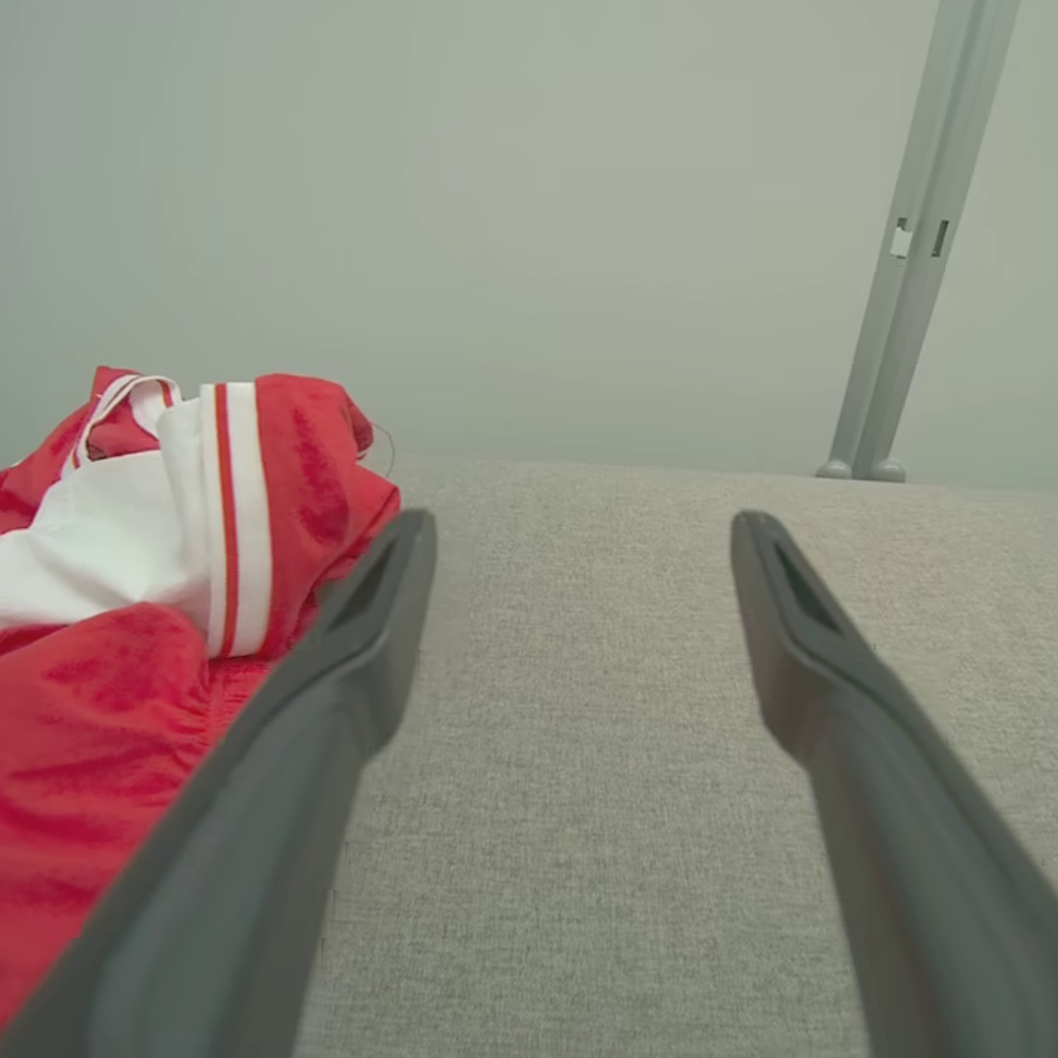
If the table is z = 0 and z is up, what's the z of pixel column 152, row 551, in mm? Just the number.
73
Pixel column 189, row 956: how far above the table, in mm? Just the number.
152
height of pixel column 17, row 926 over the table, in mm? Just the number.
45
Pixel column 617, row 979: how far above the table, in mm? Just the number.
0
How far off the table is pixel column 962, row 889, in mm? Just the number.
156
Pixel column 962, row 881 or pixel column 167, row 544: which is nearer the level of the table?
pixel column 167, row 544
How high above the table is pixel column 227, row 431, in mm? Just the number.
111
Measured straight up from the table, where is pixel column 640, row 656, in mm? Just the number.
0
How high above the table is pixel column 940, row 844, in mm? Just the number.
156
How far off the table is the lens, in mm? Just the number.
210
